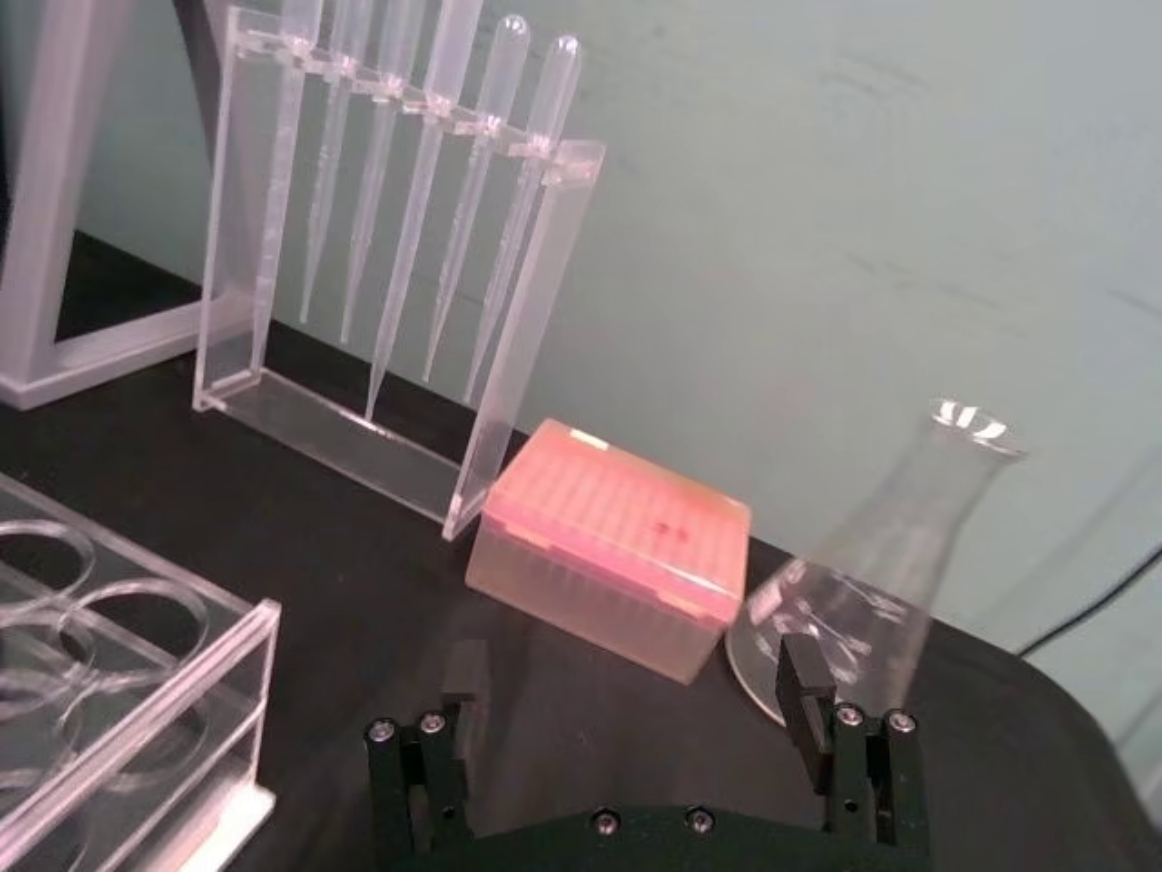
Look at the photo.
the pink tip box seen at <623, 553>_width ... 0.11 m
